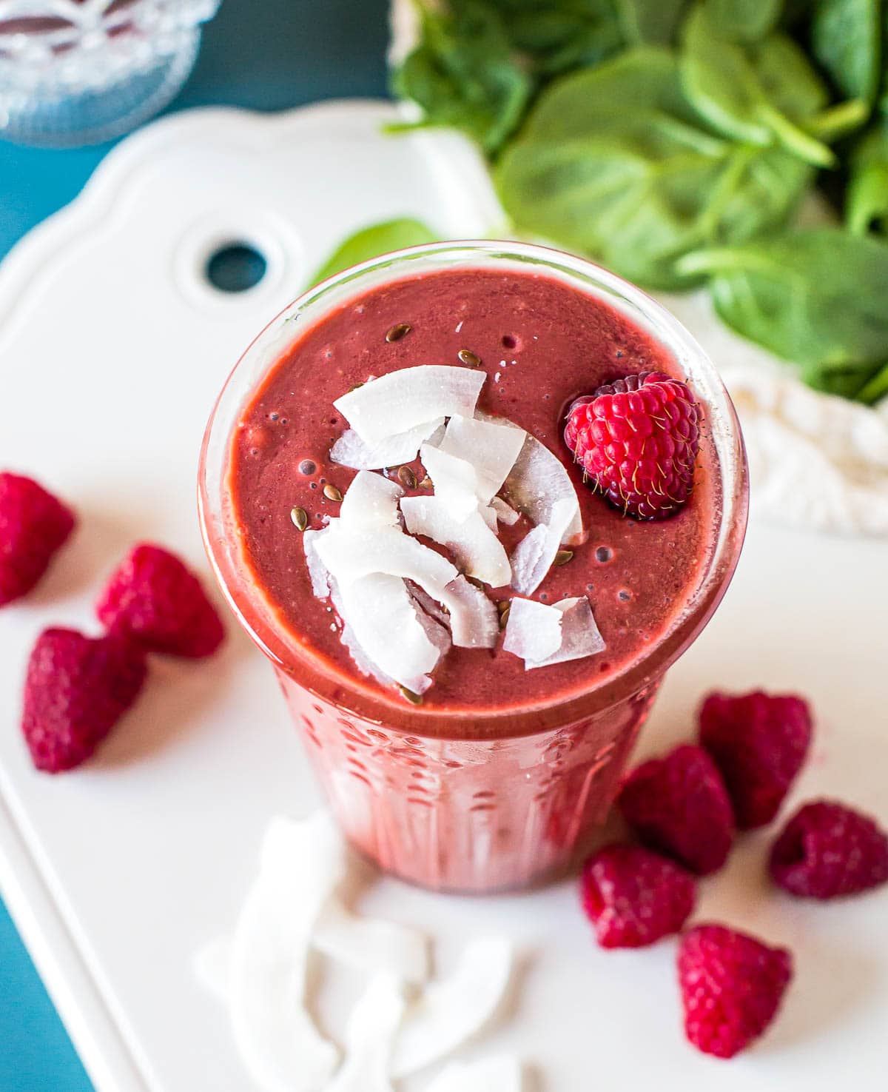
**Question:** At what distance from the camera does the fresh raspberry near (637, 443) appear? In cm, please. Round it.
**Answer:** 30cm.

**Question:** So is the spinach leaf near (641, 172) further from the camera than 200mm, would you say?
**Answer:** yes

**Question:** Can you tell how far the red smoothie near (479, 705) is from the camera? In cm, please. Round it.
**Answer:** It's 31cm away.

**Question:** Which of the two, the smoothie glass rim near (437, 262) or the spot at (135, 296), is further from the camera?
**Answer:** I'd go with the spot at (135, 296).

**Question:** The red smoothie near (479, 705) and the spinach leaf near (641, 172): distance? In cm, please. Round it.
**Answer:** ~17cm

